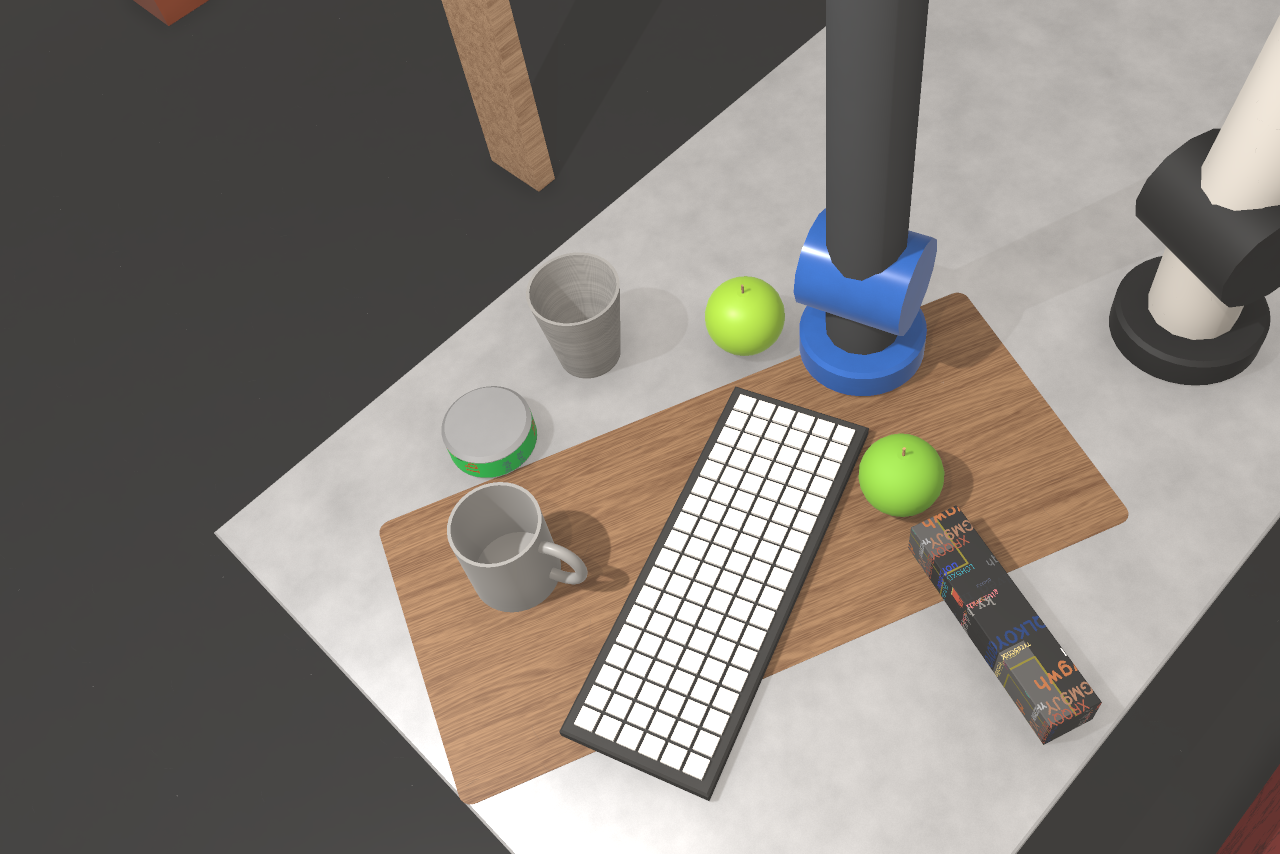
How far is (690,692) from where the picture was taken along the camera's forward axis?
0.933 m

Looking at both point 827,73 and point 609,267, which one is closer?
point 827,73

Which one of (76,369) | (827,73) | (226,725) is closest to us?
(827,73)

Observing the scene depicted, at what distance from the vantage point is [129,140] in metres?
2.614

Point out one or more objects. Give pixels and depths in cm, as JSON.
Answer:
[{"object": "can", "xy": [489, 432], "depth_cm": 107.0}, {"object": "cup", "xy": [574, 301], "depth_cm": 113.2}]

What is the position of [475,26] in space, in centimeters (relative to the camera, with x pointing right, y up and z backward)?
(-29.2, 71.0, -207.3)

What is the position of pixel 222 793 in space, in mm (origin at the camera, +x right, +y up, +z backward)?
(-626, -550, -1755)

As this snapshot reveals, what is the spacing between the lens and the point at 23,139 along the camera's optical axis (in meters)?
2.663

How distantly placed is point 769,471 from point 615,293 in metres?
0.212

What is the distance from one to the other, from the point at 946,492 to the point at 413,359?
4.432 feet

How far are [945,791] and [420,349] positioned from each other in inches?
59.26

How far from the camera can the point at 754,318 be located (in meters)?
1.071

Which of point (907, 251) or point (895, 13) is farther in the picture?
point (907, 251)

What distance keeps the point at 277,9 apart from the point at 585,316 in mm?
2058

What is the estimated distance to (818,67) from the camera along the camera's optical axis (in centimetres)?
133.3

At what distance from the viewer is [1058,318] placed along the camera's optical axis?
3.617ft

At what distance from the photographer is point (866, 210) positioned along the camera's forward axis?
907mm

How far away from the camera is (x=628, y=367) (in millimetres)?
1135
